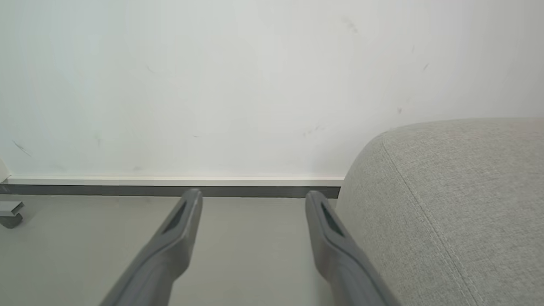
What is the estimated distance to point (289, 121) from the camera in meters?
0.64

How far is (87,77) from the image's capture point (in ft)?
2.01

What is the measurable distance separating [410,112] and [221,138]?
1.448 ft

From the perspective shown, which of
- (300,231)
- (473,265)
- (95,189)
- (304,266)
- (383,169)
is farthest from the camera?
(95,189)

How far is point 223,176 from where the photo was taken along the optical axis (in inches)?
29.06

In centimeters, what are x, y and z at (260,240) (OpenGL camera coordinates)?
(-2.8, -21.1, -62.9)

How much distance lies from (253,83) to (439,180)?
1.420 feet

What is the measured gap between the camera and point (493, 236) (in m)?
0.20

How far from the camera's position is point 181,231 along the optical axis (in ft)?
0.27

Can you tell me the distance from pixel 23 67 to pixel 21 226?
17.31 inches

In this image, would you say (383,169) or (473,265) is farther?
(383,169)

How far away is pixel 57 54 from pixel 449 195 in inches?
30.70

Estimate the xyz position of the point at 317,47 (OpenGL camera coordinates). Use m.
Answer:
(0.089, 0.210, -0.560)

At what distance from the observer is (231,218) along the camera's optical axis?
2.280 feet

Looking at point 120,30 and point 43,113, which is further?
point 43,113

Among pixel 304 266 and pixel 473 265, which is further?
pixel 304 266

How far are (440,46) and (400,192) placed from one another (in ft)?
1.33

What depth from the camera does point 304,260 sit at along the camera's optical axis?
575 mm

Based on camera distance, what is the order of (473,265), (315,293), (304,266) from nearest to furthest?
1. (473,265)
2. (315,293)
3. (304,266)

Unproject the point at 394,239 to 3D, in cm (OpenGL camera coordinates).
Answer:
(12.0, -8.4, -25.8)

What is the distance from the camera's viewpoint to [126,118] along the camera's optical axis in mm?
661

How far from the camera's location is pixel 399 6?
0.52 meters

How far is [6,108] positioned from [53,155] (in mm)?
162
